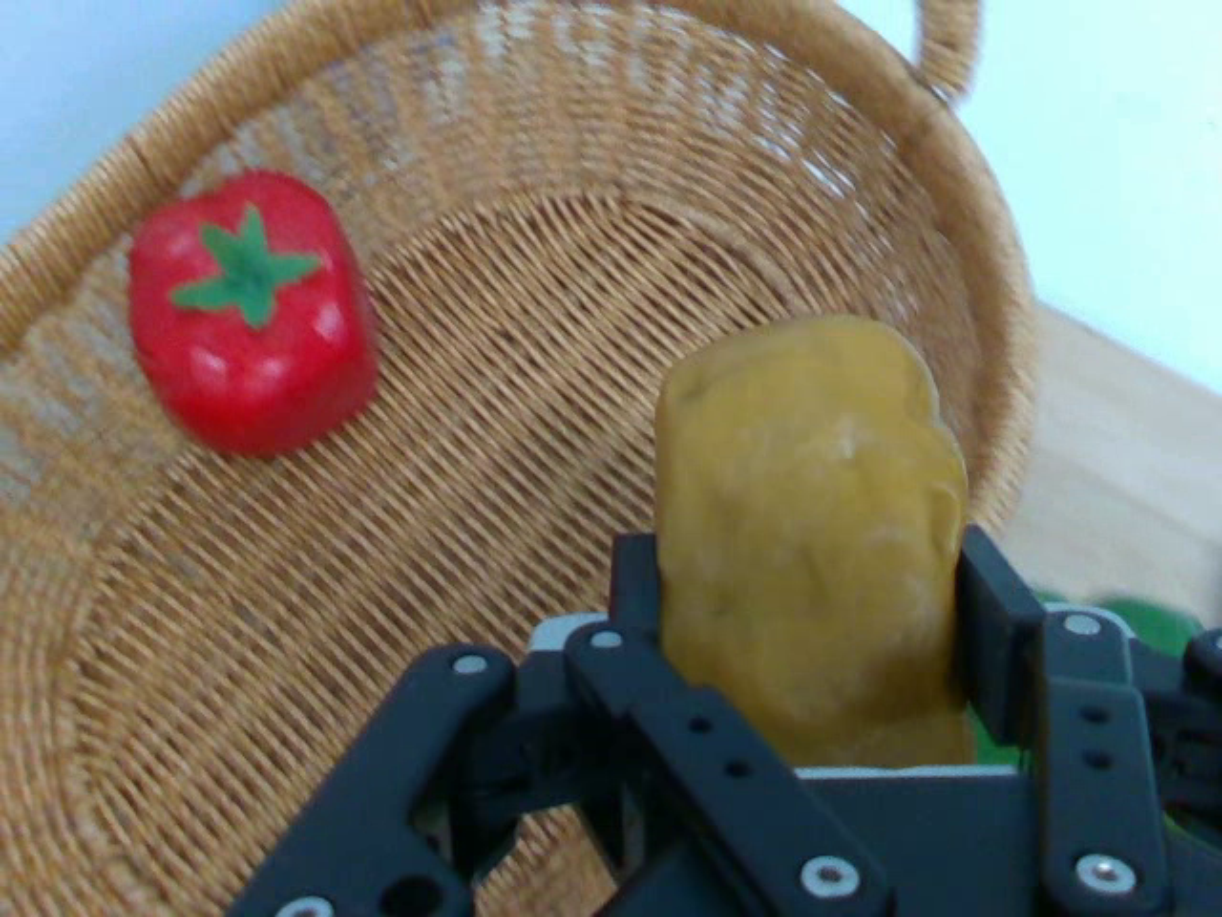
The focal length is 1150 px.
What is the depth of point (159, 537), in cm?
37.2
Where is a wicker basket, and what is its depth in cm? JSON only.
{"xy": [480, 497], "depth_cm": 36.8}
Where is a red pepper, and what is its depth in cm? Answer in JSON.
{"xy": [249, 316], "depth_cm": 34.0}
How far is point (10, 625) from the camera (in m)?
0.357
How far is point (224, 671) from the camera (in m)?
0.353
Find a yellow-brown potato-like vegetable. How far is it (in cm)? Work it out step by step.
Location: (812, 526)
Opposite edges: (658, 547), (961, 538)
Size in the image = sqrt((961 - 658)^2 + (547 - 538)^2) = 303 px
Physical size: about 4.4 cm
Depth = focal length * physical size / size in the image = 1150 * 4.4 / 303 = 16.7 cm
